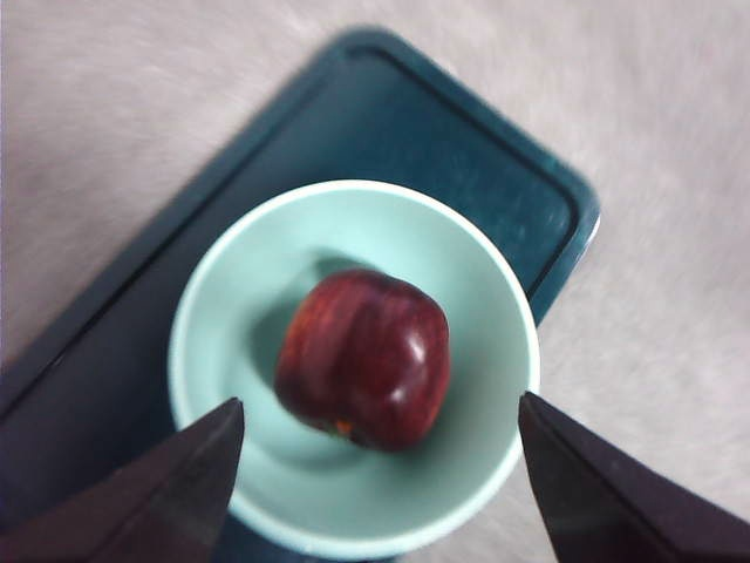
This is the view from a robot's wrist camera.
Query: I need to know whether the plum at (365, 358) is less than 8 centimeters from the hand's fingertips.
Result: yes
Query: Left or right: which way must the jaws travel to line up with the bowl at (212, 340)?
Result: Easy: left.
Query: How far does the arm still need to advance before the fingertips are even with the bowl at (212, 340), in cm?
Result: Estimated 6.8 centimeters.
